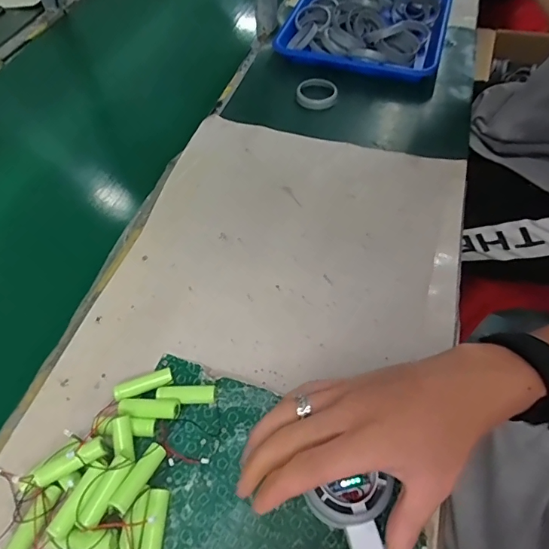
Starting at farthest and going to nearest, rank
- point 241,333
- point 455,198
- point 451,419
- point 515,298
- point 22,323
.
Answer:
point 515,298 > point 22,323 > point 455,198 > point 241,333 > point 451,419

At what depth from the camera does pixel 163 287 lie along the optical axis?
42.3cm

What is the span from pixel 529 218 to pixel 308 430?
0.516m

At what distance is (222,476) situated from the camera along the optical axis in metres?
0.330

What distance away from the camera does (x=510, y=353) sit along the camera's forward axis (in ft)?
0.932

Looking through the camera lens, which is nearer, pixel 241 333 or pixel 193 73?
pixel 241 333

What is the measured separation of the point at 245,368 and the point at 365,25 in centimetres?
59.2

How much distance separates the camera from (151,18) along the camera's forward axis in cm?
82.0

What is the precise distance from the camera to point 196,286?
1.390 ft

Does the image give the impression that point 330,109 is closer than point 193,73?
Yes

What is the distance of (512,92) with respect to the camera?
0.748 m

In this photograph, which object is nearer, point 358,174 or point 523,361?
point 523,361

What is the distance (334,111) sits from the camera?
60.2 centimetres

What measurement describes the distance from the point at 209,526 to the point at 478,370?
21.7cm

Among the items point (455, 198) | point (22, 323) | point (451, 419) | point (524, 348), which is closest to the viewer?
point (451, 419)

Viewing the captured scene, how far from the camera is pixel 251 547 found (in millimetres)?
306

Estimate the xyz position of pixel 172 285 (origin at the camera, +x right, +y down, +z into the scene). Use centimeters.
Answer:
(-10.4, 1.1, 42.4)

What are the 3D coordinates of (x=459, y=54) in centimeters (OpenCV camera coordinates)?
(29.1, -34.7, 65.7)

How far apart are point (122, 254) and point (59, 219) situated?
13.34 inches

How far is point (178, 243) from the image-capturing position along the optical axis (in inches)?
17.82

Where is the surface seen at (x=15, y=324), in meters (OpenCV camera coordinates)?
(-0.415, 0.079, 0.669)

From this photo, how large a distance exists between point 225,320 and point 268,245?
0.100m

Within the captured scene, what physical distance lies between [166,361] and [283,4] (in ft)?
2.262
